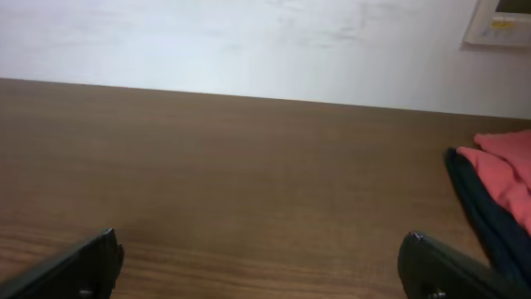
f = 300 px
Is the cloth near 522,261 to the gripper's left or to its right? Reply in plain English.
Confirmed: right.
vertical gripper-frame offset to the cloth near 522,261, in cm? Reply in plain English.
Around 15.3 cm down, I think.
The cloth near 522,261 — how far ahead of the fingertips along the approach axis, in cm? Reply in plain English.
13.6 cm more.
